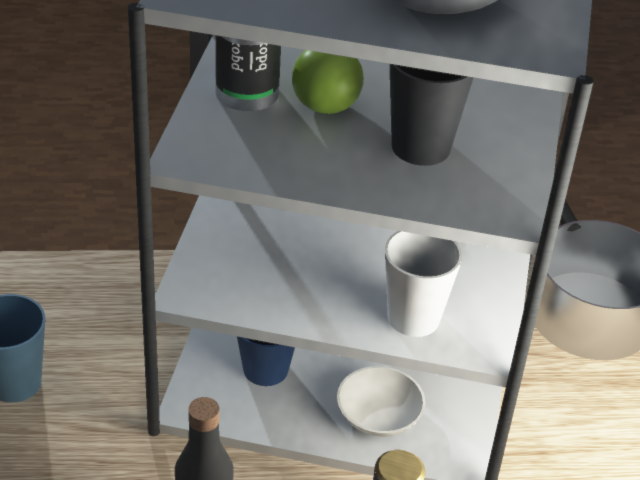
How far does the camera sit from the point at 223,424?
1511 millimetres

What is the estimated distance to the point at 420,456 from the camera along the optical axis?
1.493 metres

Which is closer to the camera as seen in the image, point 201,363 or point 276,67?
point 276,67

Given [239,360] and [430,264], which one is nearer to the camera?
[430,264]

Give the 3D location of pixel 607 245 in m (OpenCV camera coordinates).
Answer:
(0.389, 0.007, 1.731)

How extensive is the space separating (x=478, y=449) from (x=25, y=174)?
178.9 cm

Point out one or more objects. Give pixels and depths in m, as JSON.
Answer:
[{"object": "cup", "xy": [415, 293], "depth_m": 1.321}]

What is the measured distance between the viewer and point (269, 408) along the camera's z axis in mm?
1534

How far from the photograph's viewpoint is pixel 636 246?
1707 millimetres

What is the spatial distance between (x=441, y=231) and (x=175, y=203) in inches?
70.63

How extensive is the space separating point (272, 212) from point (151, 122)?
5.694ft

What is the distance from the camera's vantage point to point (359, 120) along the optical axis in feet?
4.413

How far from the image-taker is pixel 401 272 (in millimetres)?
1308

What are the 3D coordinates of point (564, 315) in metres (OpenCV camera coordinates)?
(0.310, 0.096, 1.622)

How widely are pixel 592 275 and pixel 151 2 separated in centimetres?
85.5

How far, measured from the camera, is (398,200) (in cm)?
125.0

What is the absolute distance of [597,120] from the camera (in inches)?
130.35
